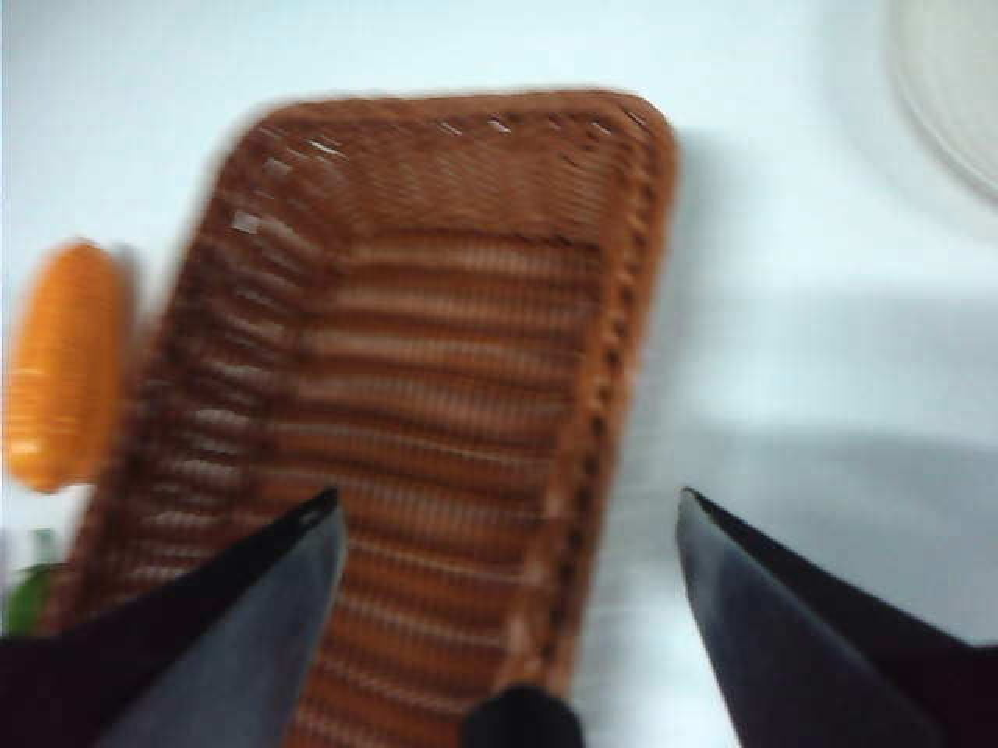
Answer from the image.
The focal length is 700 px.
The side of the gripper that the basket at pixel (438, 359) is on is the left.
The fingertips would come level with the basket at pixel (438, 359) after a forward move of 18.0 centimeters.
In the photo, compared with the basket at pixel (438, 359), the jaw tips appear lower.
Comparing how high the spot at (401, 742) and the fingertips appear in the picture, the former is lower.
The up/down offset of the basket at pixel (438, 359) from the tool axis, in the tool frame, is 3.2 centimeters down.
